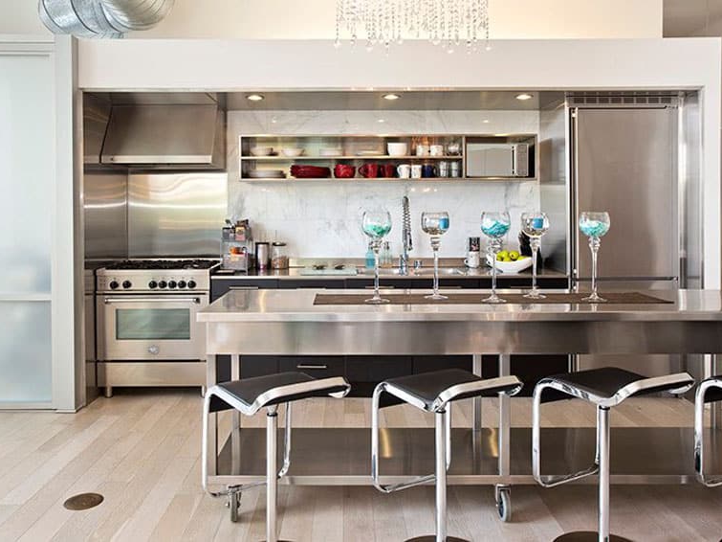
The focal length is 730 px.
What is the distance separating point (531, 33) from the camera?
219 inches

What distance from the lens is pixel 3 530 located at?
2924 millimetres

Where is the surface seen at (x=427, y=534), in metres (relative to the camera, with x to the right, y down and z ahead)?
(0.26, 1.03, 2.87)

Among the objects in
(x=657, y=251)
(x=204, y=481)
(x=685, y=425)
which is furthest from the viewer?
(x=657, y=251)

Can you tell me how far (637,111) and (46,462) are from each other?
4.30 meters

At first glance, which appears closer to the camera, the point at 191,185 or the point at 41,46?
the point at 41,46

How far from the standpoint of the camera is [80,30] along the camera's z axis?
5.03m

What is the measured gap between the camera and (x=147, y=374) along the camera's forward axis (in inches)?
205

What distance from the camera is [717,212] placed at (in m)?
4.95

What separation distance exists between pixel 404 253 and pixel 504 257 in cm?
81

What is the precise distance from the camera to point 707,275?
499 cm

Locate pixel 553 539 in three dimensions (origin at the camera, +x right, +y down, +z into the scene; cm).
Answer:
(74, 103, 281)

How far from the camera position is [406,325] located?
2.83 meters

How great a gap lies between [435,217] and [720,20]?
5.14 m

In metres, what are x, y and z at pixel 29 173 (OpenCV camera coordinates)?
(-2.15, -0.63, 4.78)

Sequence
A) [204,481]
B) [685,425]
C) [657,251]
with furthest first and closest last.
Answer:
[657,251], [685,425], [204,481]

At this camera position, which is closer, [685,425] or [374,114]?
[685,425]

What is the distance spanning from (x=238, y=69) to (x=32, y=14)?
6.12 ft

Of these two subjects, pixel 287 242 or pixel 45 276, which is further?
pixel 287 242

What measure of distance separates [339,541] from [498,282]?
283 centimetres

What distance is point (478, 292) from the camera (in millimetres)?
3479

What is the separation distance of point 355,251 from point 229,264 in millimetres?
1075

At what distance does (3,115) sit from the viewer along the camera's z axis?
4759 mm
